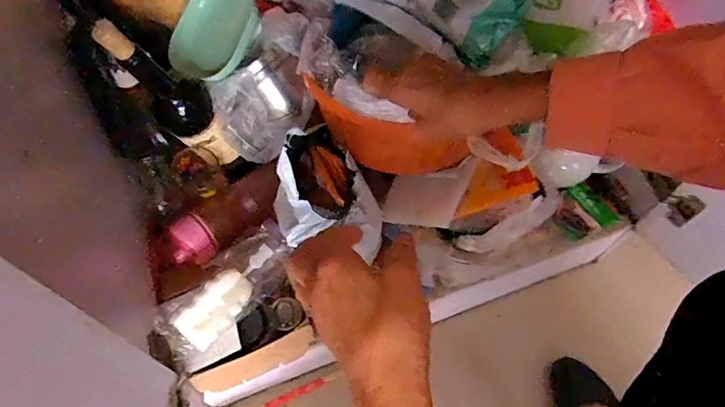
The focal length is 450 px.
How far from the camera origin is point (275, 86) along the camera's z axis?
0.611 m

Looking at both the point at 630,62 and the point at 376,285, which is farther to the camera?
the point at 630,62

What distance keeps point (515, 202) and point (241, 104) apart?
0.372m

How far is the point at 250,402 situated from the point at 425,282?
1.086ft

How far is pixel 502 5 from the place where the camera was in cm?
48.9

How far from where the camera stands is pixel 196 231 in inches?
23.36

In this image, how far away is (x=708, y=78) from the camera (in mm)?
281

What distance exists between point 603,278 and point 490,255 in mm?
350

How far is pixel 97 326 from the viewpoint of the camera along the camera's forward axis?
1.669ft

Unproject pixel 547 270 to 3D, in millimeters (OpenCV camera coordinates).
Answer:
(336, 122, 821)

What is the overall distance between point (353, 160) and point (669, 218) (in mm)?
474

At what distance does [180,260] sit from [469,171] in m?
0.385

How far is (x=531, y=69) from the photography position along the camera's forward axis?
511 millimetres

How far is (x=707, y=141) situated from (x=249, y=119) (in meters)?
0.493

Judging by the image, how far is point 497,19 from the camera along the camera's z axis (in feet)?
1.631

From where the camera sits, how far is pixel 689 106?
29.5cm

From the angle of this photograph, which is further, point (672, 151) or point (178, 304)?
point (178, 304)

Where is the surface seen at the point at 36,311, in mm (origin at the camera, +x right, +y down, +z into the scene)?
(-335, 111, 465)

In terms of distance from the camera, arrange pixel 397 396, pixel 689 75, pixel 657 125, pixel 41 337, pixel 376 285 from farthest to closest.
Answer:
1. pixel 41 337
2. pixel 657 125
3. pixel 689 75
4. pixel 376 285
5. pixel 397 396

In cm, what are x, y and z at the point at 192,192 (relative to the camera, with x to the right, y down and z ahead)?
(-23.1, -1.6, 61.4)

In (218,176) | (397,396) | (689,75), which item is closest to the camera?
(397,396)

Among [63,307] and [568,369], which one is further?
[568,369]

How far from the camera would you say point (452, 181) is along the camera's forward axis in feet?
1.838
